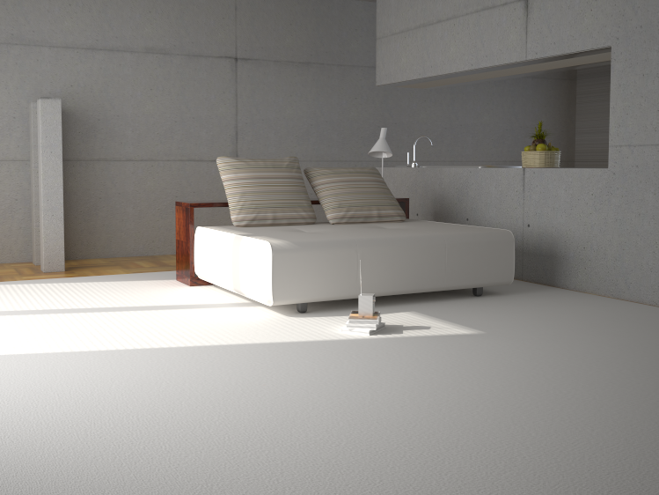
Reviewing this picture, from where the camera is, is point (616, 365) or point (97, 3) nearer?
point (616, 365)

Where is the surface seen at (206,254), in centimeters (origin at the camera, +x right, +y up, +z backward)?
(-101, -5, -633)

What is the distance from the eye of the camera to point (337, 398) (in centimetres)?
351

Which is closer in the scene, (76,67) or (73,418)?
(73,418)

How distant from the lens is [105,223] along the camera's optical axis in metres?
8.62

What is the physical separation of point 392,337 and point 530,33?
349 centimetres

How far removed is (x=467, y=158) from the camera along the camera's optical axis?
35.9 feet

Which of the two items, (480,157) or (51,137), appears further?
(480,157)

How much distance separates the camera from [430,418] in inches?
128

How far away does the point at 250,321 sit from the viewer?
5212 millimetres

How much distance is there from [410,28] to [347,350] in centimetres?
504

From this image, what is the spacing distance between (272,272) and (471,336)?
1.38m

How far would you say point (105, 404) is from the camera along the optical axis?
11.1 ft

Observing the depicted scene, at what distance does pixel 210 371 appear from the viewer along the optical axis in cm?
394

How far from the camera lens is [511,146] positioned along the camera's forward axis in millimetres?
11295

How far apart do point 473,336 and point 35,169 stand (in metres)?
5.16

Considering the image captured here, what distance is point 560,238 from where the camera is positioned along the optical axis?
6664mm

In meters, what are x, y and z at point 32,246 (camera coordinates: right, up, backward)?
(-3.12, 0.01, -8.07)

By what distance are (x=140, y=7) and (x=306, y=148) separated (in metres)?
2.61

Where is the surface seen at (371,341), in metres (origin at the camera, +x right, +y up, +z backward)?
(0.25, -0.55, -4.64)

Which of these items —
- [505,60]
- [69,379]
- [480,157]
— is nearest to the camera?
[69,379]

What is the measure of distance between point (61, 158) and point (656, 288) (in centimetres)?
538

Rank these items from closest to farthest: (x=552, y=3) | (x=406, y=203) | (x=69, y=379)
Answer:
(x=69, y=379)
(x=552, y=3)
(x=406, y=203)
